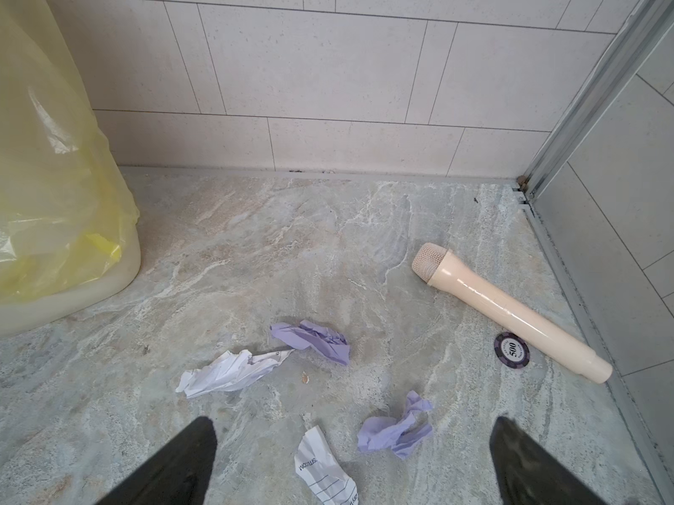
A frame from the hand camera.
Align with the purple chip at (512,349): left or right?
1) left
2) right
2)
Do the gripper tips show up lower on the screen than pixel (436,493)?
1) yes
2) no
2)
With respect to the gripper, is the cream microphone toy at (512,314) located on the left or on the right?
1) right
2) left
1)
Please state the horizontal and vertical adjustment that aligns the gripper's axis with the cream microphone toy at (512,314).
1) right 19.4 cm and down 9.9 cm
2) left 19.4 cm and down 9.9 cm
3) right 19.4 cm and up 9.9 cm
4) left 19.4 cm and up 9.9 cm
1)
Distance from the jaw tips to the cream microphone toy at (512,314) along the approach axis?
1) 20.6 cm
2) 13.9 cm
1)
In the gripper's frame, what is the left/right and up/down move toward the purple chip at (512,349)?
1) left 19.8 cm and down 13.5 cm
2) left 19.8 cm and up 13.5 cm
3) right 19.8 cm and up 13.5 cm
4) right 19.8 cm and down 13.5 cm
4)
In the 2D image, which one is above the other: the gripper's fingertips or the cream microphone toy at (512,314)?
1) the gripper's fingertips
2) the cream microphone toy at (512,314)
2)
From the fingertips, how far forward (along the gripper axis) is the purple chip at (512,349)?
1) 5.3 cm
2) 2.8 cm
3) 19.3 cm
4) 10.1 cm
3)
